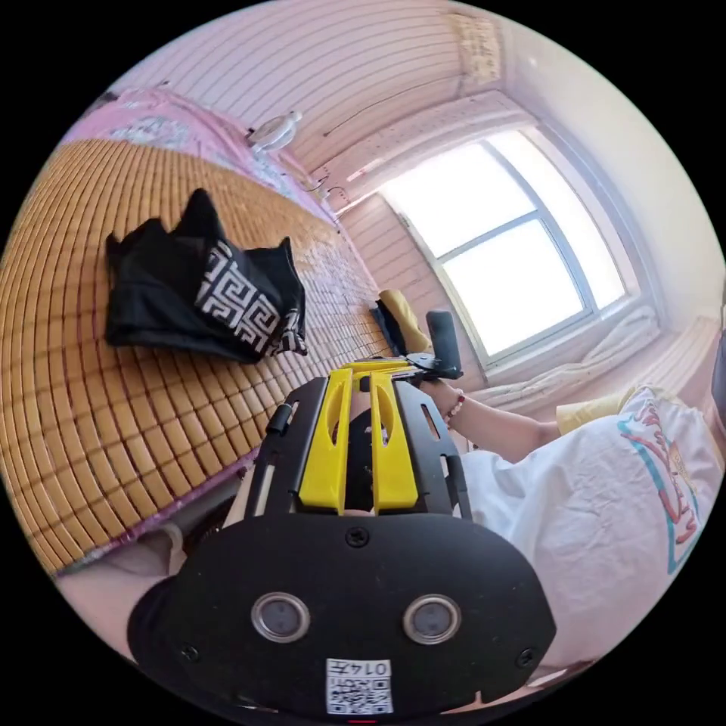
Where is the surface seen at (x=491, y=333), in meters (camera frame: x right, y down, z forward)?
(1.069, -0.328, 1.627)

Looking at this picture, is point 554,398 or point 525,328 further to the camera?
point 525,328

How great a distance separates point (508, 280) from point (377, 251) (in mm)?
1140

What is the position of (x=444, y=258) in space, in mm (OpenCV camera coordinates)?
(664, -959, 1595)

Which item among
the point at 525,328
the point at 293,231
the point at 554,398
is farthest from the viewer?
the point at 525,328

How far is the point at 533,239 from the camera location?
129.6 centimetres

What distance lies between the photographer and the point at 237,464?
219mm

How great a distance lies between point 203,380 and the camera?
0.21 m

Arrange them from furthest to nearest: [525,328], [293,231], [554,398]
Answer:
[525,328] → [554,398] → [293,231]

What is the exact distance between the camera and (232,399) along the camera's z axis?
242 mm

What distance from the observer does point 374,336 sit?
2.587ft

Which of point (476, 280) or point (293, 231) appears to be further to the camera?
point (476, 280)

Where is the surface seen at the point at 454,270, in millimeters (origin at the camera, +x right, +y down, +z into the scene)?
(747, -857, 1607)

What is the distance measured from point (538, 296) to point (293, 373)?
6.648ft

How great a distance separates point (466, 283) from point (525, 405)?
3.596 feet

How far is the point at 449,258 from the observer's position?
1.58 metres

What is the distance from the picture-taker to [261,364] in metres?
0.30

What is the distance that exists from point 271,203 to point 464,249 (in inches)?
61.97

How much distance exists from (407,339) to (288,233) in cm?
58.8

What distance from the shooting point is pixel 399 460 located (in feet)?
0.24

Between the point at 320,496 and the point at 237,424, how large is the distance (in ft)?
0.76

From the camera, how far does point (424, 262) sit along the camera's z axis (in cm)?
152.7

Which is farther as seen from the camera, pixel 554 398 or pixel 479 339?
pixel 479 339
